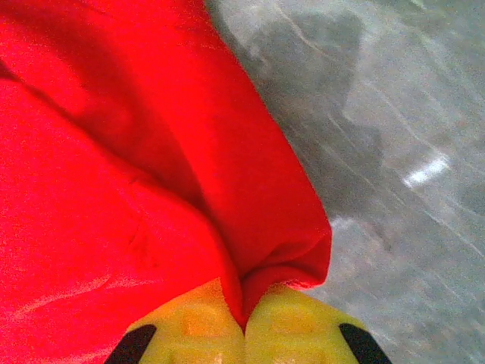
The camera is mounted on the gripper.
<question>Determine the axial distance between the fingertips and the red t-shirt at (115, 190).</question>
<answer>About 19 millimetres.</answer>
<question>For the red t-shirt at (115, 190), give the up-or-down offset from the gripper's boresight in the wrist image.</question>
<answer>25 millimetres up.</answer>
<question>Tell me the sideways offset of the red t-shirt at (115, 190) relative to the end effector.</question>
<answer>45 millimetres to the left.</answer>
